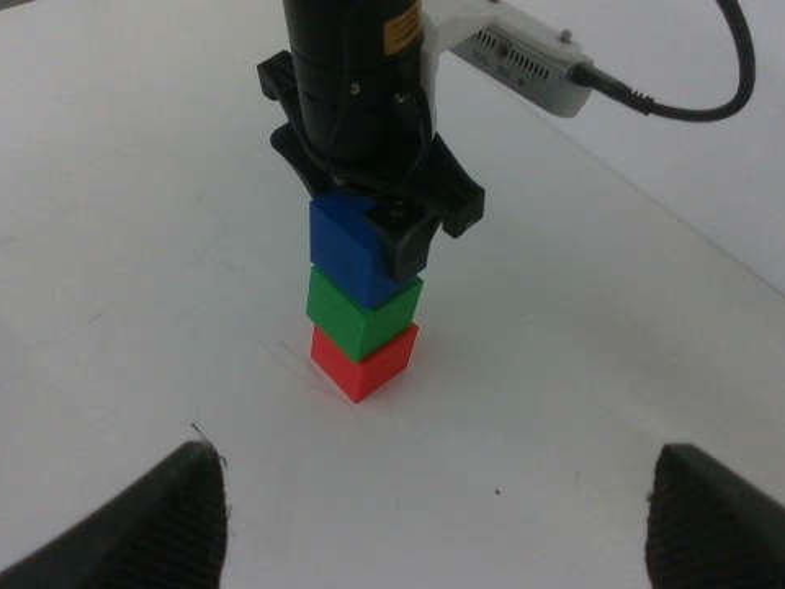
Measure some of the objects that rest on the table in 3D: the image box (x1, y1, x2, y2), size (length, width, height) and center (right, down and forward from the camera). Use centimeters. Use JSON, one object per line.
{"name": "red cube", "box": [311, 324, 419, 402], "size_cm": [6.7, 3.5, 4.6], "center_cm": [-2.1, 4.8, 50.2]}

